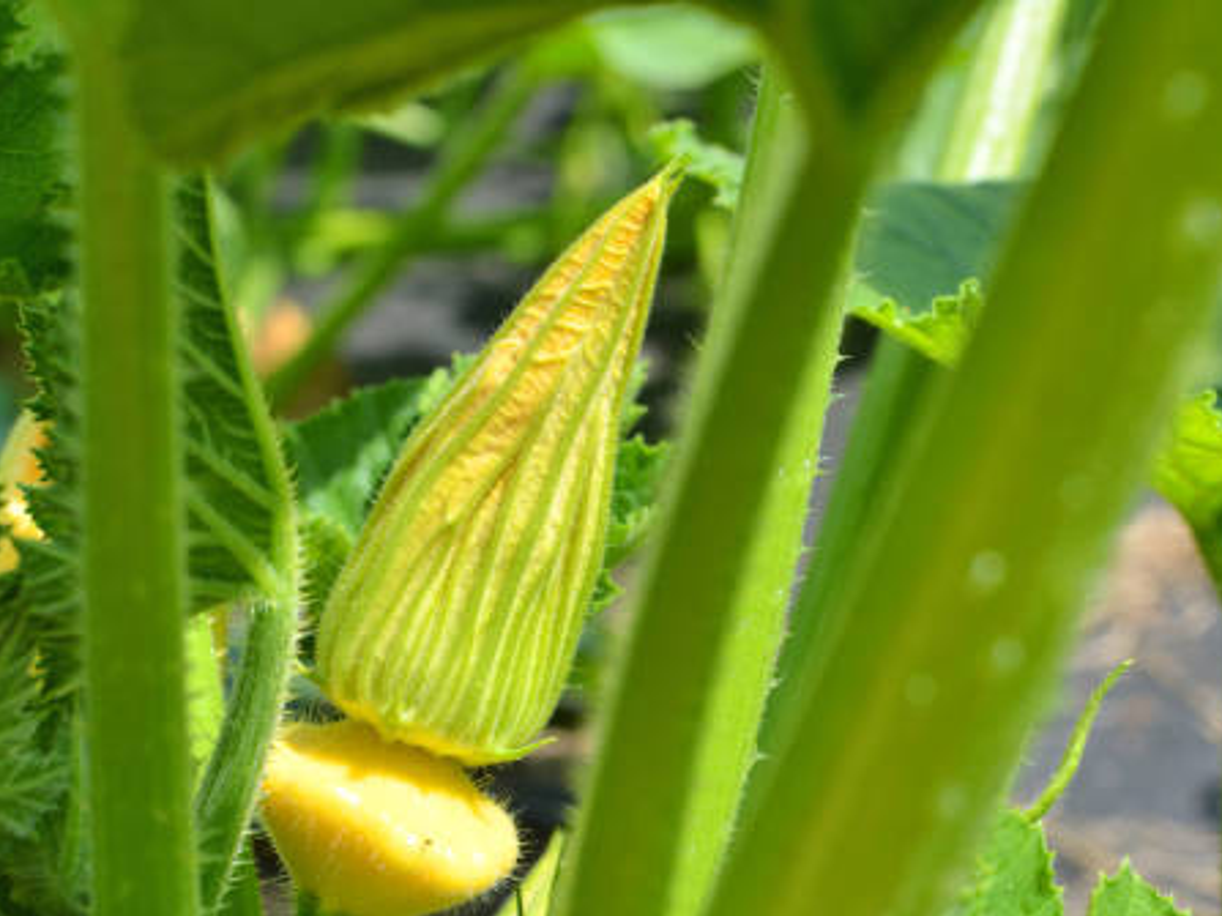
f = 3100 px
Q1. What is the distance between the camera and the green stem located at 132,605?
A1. From where the picture was taken, the green stem located at 132,605 is about 0.319 m away.

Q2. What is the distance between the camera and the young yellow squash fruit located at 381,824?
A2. From where the picture was taken, the young yellow squash fruit located at 381,824 is about 0.404 m away.

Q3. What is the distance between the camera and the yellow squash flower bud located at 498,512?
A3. From where the picture was taken, the yellow squash flower bud located at 498,512 is about 0.397 m away.

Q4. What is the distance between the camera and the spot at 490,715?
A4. From where the picture was taken, the spot at 490,715 is about 0.407 m away.

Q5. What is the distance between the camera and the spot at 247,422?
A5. From where the picture was taken, the spot at 247,422 is about 0.390 m away.

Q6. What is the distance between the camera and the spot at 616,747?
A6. From where the picture was taken, the spot at 616,747 is about 0.294 m away.

